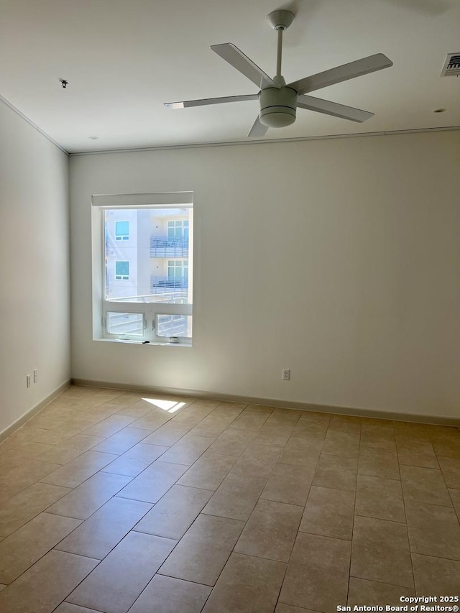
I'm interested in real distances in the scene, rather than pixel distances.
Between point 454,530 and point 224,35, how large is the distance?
3185 mm

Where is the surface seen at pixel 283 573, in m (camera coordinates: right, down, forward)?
(0.26, 1.29, 2.14)

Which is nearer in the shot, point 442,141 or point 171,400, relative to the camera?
point 442,141

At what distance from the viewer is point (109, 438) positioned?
3795 millimetres

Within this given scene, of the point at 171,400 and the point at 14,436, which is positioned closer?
the point at 14,436

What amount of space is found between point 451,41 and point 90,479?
3.62 meters

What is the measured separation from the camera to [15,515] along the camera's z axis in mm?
2588

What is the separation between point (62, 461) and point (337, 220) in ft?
10.8

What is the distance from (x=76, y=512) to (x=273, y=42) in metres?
3.07

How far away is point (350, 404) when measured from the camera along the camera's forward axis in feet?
14.8

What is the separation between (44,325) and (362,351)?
3.29m

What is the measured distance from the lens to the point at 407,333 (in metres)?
4.33

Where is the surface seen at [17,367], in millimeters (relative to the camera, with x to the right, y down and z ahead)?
(-1954, 562, 4059)

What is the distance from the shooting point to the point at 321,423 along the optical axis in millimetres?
4266

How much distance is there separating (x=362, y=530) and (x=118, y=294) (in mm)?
3850

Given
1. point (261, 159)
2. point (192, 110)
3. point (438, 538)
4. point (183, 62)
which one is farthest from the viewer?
point (261, 159)

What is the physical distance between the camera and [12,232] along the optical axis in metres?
3.94

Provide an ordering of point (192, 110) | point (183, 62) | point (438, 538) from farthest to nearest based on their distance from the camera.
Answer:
point (192, 110) → point (183, 62) → point (438, 538)

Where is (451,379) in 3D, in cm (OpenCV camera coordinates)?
(213, 71, 425)

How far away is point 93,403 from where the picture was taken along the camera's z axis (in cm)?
471

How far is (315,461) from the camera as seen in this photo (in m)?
3.42

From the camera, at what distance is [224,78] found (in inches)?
126
